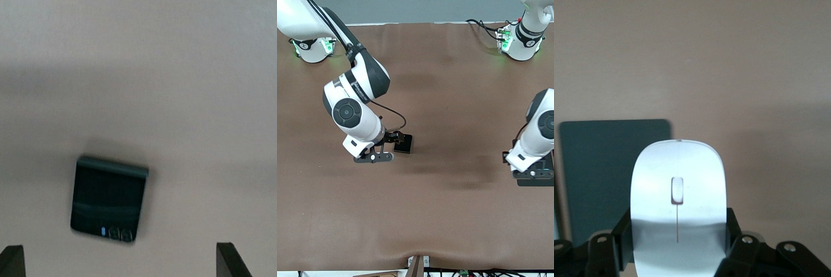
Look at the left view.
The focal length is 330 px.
How far to the left or right of where the gripper is pointing is the phone at 108,198? In inches, please. Return JSON. Count right as positive.
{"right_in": -0.8}
How far ahead of your fingertips is the phone at 108,198, counting only the way the gripper faces? In inches, please. Return JSON.
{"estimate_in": 6.1}
